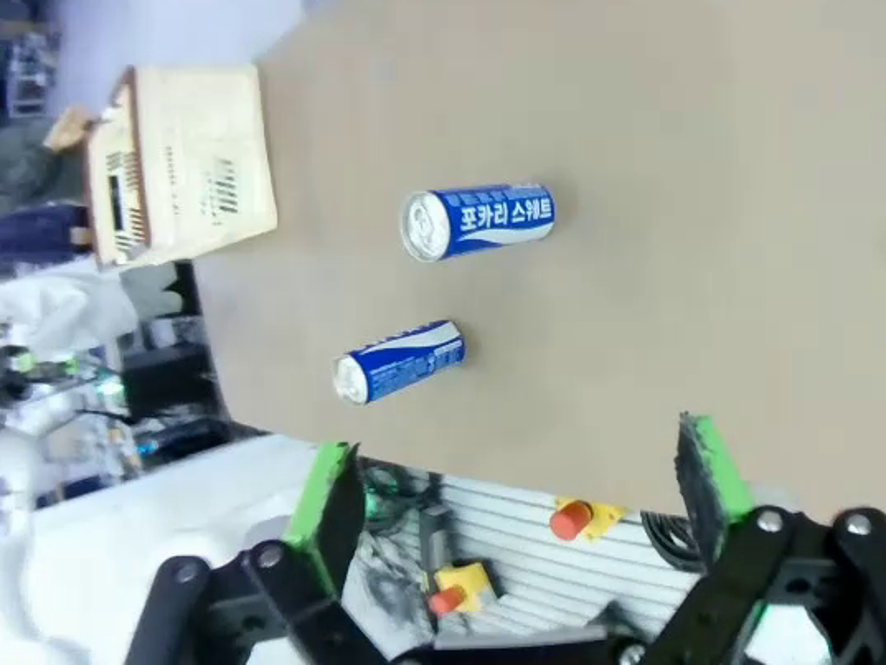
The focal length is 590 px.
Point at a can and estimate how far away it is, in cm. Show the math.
Position in the image: (398, 358)
Edges: (389, 336), (408, 386)
Size in the image = √((408 − 389)² + (386 − 336)²) = 53 px
Actual size ≈ 5.1 cm
Depth = focal length × actual size ÷ size in the image = 590 × 5.1 ÷ 53 = 56.8 cm
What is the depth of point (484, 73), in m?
0.538
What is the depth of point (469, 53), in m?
0.544
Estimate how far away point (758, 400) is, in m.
0.431
